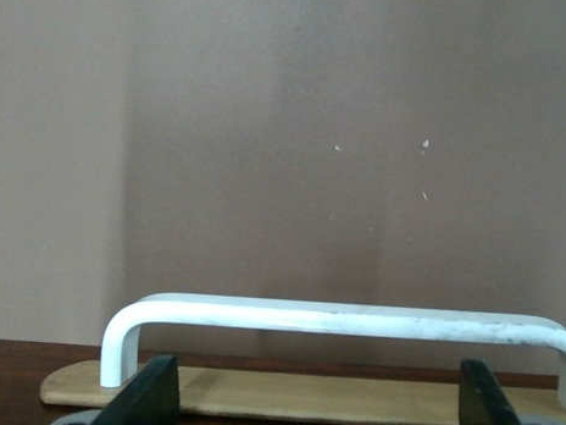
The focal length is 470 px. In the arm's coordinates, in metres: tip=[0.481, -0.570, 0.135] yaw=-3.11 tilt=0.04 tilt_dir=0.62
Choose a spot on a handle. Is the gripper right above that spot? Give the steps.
Handle: at (347, 320)
Spot straight below the gripper: (341, 277)
Offset right in the image ≈ 0.010 m
Offset up in the image ≈ 0.021 m (as if seen from straight overhead; perspective puts the point's pixel below the landing spot)
Image right, in the arm's axes = (cos(yaw), sin(yaw)) = (cos(-3.11), sin(-3.11)) = (-1.000, -0.032)
Image up, in the arm's axes = (-sin(yaw), cos(yaw)) = (0.032, -1.000)
Move = offset right × image right + offset up × image up = 0.010 × (-1.000, -0.032) + 0.021 × (0.032, -1.000) = (-0.009, -0.021) m
New position = tip + move = (0.481, -0.570) + (-0.009, -0.021) = (0.472, -0.591) m
Distance to move = √((-0.009)² + (-0.021)²) = 0.023 m
Lined up (within 0.02 m)? 0.023 ≥ 0.02, so no
